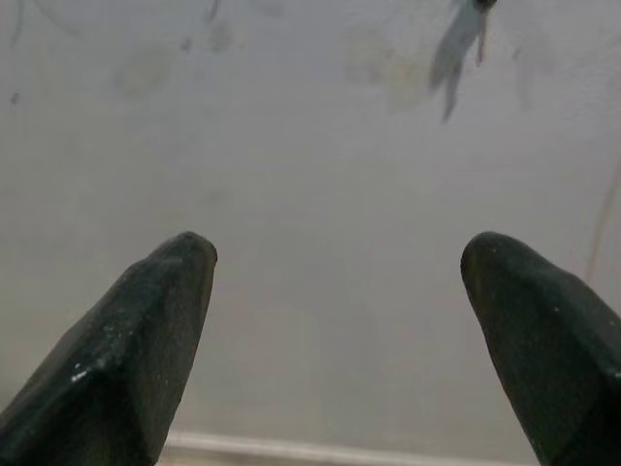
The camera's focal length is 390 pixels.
Input: What distance separates the surface at column 128, row 284 from the keys located at column 483, row 25?
Output: 421 mm.
Input: Tell me the distance between the surface at column 191, row 239 and the surface at column 454, row 162.
Output: 416 mm.
Input: Along the viewing direction, how far away is the keys located at column 483, row 25?
Output: 378 mm.
Input: Is it the surface at column 511, row 160 or the surface at column 191, row 239 that's farther from the camera?
Output: The surface at column 511, row 160.
